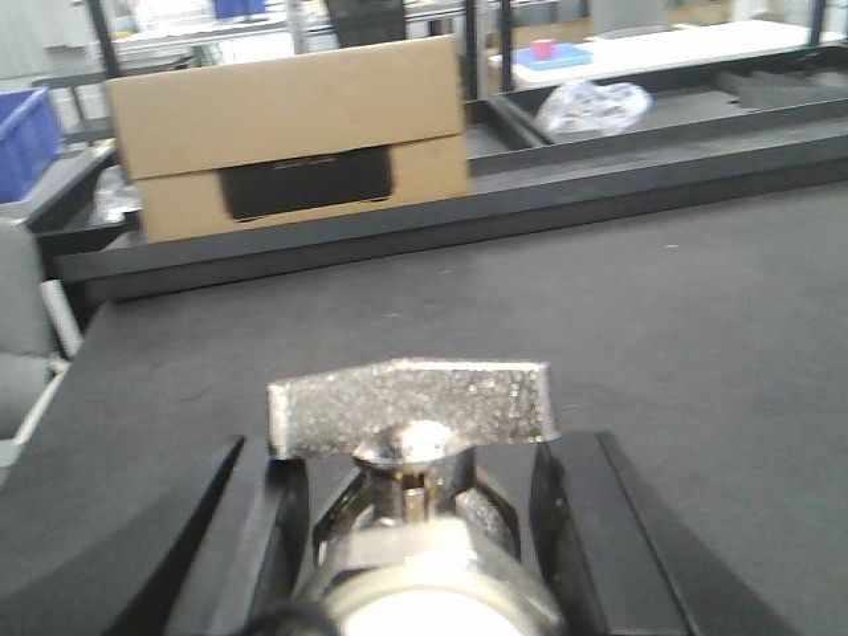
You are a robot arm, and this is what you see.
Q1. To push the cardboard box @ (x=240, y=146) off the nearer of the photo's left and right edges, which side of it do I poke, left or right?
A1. right

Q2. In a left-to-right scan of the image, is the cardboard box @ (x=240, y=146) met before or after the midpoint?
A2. before

